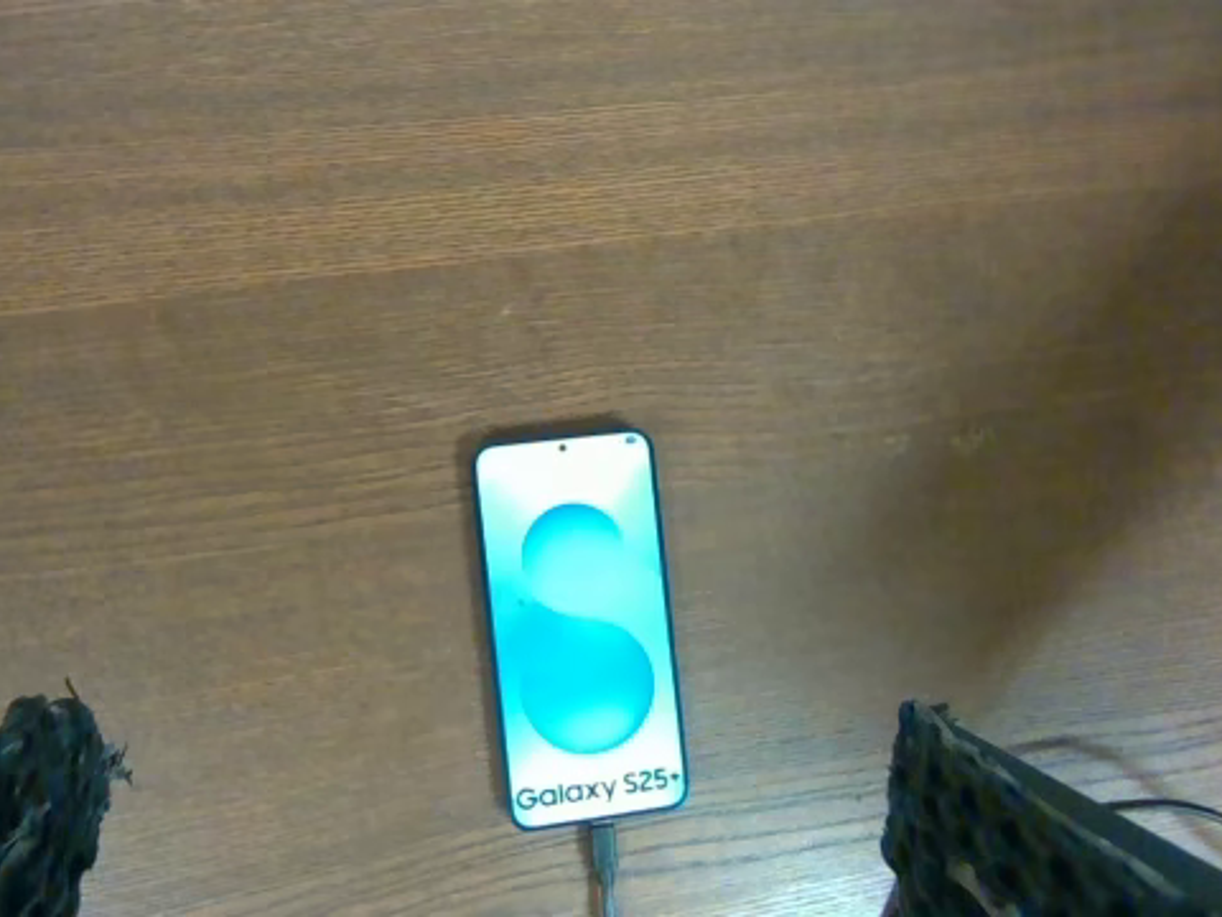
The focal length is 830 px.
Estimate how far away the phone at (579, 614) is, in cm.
34.1
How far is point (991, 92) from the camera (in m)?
0.381
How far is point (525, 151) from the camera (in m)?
0.352
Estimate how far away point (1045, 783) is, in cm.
7.4
